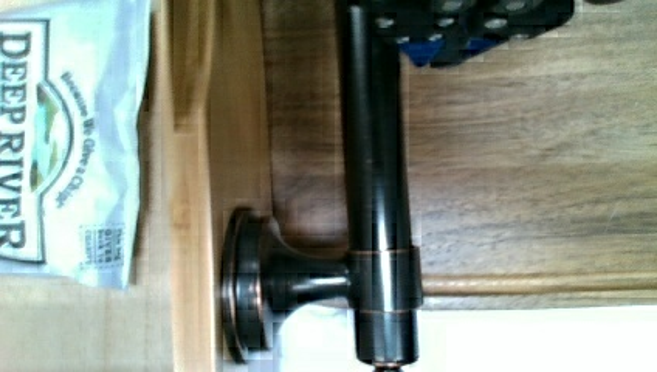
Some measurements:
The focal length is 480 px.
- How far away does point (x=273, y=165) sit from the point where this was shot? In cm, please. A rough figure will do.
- approximately 23 centimetres
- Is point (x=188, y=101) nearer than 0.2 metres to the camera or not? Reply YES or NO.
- YES
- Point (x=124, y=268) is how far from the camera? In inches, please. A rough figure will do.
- approximately 8 inches
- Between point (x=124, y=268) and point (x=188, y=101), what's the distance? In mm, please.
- approximately 100 millimetres
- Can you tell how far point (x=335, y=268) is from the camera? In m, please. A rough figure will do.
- approximately 0.15 metres
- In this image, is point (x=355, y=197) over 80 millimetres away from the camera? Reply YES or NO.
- YES
